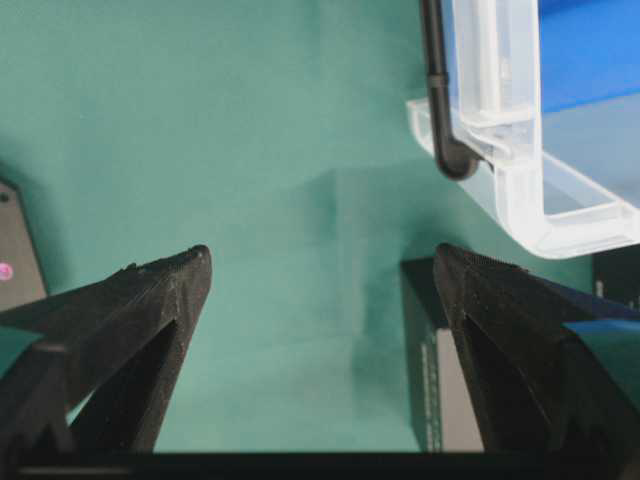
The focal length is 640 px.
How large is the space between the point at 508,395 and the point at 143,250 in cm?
29.9

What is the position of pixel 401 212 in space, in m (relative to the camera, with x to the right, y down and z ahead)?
(0.059, -0.014, 0.404)

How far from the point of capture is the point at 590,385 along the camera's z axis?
8.8 centimetres

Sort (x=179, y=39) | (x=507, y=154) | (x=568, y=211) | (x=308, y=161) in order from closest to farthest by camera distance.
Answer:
(x=507, y=154), (x=568, y=211), (x=179, y=39), (x=308, y=161)

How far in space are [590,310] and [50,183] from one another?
32.8 centimetres

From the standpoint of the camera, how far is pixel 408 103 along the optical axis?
0.376 m

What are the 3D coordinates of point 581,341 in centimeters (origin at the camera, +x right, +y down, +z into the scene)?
(4.1, 1.6, 9.5)

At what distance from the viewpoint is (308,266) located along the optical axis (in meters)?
0.411

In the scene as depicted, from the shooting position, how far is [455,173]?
0.298 meters

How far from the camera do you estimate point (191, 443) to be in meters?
0.452

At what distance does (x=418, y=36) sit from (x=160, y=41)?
0.475 ft

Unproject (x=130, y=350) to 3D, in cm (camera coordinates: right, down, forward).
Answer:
(-3.2, 2.1, 11.5)

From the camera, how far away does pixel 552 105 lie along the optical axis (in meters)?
0.368

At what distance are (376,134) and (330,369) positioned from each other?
16.8cm

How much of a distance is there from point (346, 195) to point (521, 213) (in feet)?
0.539

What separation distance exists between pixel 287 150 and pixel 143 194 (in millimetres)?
89

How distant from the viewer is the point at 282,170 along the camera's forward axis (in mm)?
383

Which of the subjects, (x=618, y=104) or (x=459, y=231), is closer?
(x=618, y=104)

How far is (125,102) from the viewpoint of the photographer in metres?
0.357

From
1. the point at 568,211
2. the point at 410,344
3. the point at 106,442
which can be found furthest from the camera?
the point at 410,344

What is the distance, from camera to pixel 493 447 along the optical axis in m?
0.123

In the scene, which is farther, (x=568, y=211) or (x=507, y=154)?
(x=568, y=211)

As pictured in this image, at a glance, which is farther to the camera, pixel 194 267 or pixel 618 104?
pixel 618 104
